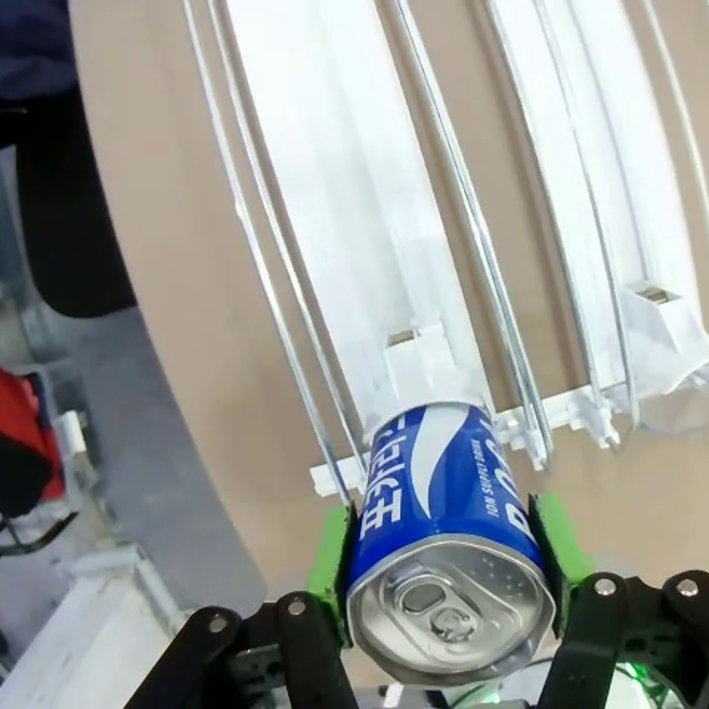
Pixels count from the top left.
Query: For a 0.029 m opening, is the can at x=448, y=598 narrow enough? Return a boolean.
Result: False
Query: How far away does the can at x=448, y=598 sit from the point where this was shot?
Result: 0.116 m
